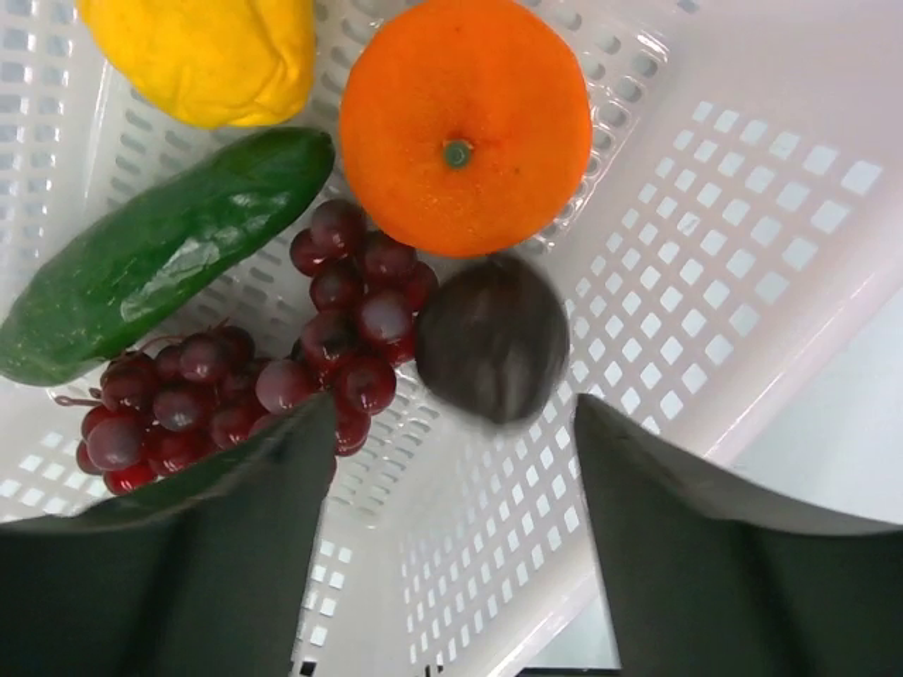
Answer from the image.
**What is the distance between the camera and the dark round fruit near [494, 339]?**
Somewhere near 0.187 m.

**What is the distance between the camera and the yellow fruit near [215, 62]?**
Somewhere near 0.150 m.

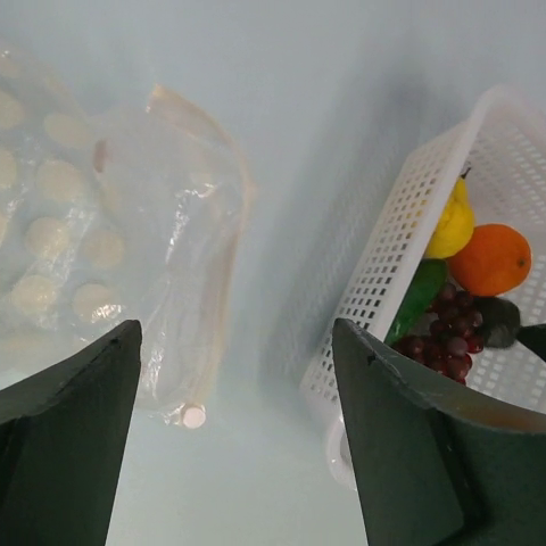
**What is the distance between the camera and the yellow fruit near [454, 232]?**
Somewhere near 0.401 m.

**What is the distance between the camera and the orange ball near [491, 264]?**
Somewhere near 0.426 m.

